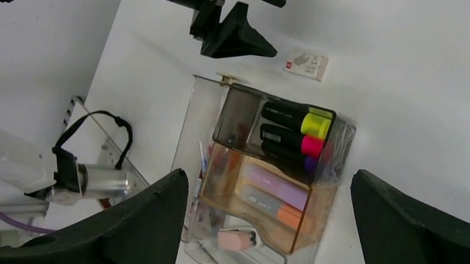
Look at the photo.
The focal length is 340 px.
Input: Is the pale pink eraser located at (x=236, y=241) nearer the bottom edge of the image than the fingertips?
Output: yes
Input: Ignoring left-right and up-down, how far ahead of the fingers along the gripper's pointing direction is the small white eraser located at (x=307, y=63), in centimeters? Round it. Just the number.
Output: 26
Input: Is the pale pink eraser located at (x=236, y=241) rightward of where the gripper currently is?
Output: no
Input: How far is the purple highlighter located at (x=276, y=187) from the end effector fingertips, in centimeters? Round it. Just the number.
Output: 29
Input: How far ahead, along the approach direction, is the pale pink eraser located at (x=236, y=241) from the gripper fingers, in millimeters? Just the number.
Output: 93
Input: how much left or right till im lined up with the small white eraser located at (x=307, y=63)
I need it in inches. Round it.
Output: right by 2
